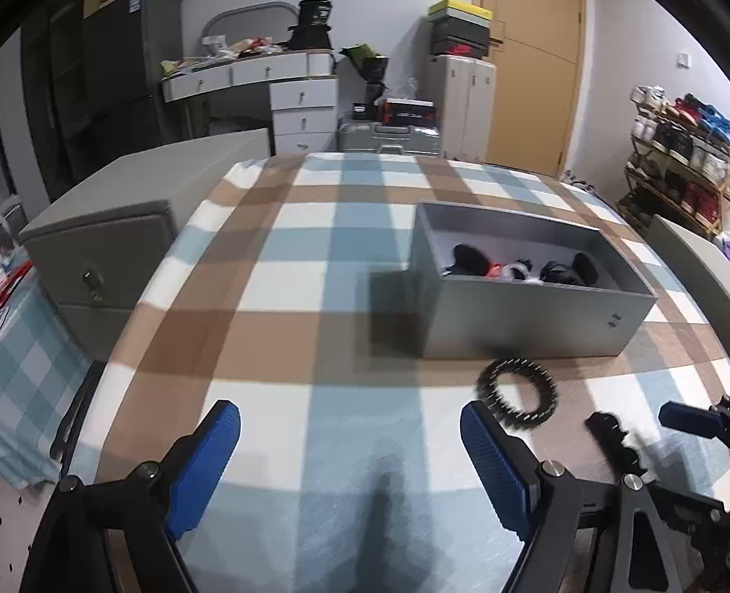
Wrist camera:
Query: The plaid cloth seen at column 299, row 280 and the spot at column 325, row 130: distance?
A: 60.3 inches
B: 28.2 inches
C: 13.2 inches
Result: A
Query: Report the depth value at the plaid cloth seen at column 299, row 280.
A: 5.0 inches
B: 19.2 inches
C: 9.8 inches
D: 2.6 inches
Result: C
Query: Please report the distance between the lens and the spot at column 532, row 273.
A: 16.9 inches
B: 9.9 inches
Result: B
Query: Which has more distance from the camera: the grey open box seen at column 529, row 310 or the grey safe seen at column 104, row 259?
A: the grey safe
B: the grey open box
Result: A
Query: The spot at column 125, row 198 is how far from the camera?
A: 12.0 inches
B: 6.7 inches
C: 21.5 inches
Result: A
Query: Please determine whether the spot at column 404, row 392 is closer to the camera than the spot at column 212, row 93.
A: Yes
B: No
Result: A
